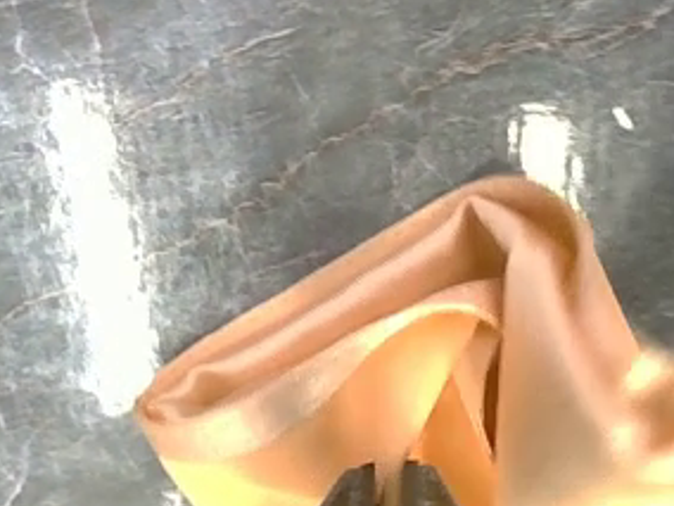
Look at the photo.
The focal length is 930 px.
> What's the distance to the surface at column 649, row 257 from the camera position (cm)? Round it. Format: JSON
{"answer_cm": 17}
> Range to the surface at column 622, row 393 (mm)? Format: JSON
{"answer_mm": 151}
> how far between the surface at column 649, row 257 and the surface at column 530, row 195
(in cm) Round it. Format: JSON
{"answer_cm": 3}
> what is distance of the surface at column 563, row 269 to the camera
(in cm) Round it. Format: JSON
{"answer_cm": 16}
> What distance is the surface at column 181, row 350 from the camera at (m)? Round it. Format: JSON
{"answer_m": 0.18}
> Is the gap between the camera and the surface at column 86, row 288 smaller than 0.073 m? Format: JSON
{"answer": false}
